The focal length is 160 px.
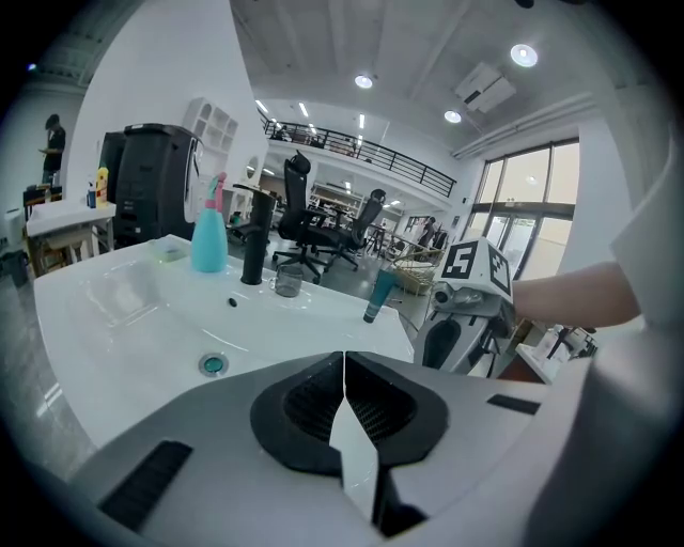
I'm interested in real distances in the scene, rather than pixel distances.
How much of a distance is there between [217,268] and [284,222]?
1126mm

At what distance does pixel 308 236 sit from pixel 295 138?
20.136 ft

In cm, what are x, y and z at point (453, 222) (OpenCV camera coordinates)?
(386.6, -178.9, 488.5)

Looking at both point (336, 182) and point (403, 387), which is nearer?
point (403, 387)

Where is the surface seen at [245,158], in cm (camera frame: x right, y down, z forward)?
(-216.3, -255.2, 280.7)

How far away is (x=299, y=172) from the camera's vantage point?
4.516 feet

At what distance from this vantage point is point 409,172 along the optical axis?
5.001 meters

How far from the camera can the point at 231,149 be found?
7.386ft

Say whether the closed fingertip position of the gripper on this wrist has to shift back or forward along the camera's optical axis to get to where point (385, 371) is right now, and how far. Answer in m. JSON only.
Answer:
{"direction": "back", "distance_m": 0.037}

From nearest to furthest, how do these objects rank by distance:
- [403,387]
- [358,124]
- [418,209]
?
[403,387], [358,124], [418,209]

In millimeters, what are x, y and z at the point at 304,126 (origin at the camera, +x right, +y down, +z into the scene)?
(-1444, -5453, 4666)

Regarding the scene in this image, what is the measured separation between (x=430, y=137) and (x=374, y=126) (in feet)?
6.560

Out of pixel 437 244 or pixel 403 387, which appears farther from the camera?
pixel 437 244

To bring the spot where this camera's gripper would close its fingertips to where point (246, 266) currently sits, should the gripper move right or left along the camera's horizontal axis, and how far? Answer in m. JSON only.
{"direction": "left", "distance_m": 0.201}

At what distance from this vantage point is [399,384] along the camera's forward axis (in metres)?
0.061

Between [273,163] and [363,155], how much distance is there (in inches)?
131.01

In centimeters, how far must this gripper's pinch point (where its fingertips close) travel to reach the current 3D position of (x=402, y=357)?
19.7

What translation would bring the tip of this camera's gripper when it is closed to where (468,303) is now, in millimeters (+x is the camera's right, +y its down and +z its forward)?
(143, -17, 54)

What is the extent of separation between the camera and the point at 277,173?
5256mm

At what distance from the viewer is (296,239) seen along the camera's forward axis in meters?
1.368

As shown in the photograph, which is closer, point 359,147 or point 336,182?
point 359,147

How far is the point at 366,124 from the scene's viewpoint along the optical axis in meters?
4.416

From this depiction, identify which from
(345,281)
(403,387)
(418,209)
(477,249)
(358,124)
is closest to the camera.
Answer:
(403,387)

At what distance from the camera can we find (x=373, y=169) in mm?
4941

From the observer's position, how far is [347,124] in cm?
453.8

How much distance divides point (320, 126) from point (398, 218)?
462.3 cm

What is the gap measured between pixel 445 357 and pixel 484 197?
6390 mm
